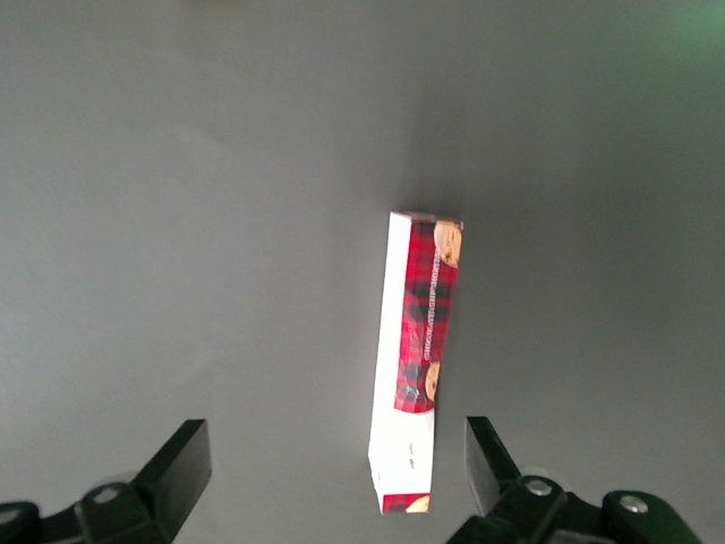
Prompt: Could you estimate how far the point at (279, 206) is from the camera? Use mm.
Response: about 376 millimeters

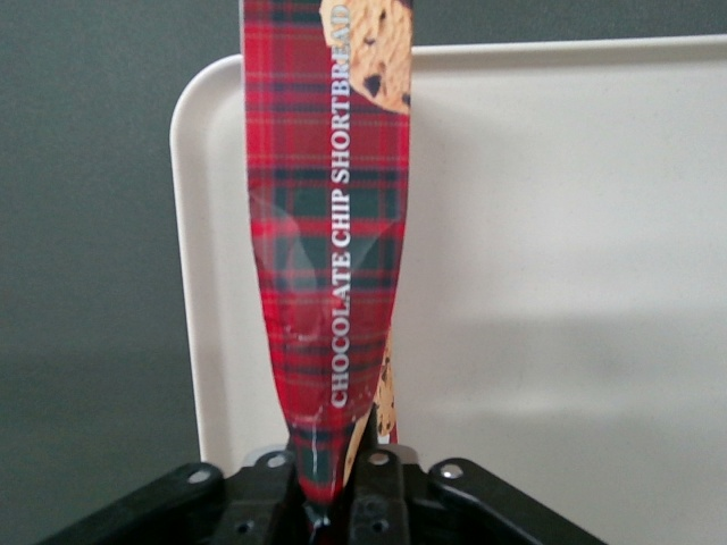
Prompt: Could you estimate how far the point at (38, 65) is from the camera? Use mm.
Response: about 183 millimeters

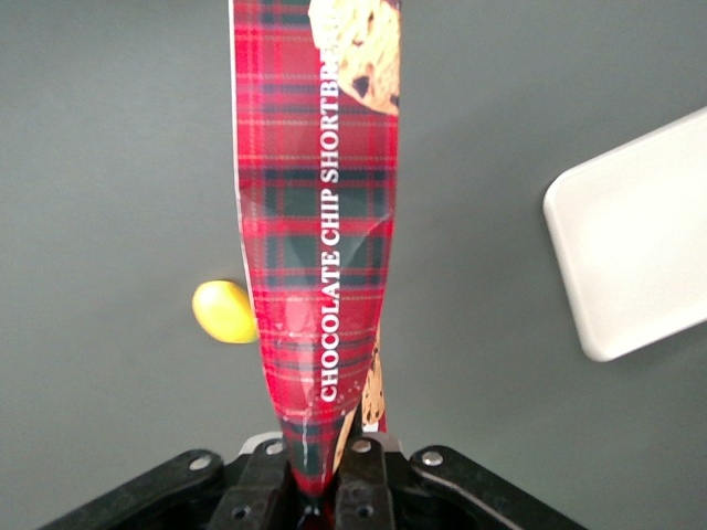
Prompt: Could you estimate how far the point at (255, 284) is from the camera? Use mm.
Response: about 94 millimeters

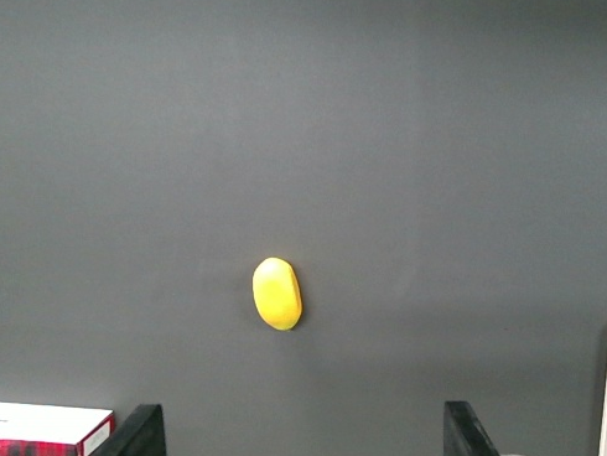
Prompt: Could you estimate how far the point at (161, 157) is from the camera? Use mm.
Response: about 575 millimeters

